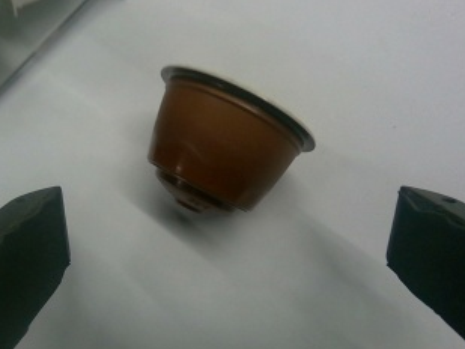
the brown coffee capsule located at (221, 139) aperture needed ... 0.04 metres
lens-to-brown coffee capsule located at (221, 139) distance ... 0.09 metres
